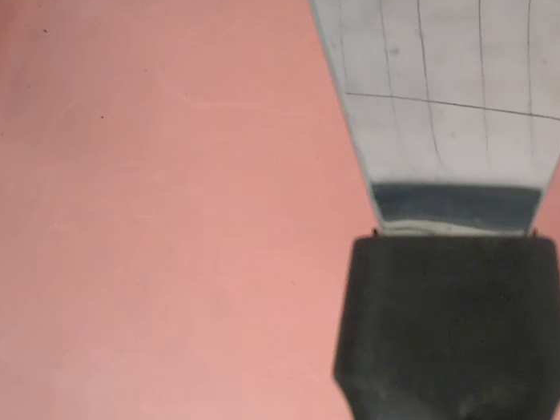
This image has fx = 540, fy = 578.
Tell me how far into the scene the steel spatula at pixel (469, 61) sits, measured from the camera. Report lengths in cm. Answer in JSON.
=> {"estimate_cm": 7.6}
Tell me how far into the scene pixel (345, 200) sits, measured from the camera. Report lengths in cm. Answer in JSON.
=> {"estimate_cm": 20.9}
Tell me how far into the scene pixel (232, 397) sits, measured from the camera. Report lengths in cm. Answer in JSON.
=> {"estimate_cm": 21.1}
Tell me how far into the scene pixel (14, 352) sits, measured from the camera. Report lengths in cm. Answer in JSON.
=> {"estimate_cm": 23.7}
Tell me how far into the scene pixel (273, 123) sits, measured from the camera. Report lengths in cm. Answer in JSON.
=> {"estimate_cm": 22.2}
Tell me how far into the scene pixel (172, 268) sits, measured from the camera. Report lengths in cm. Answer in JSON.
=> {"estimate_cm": 22.4}
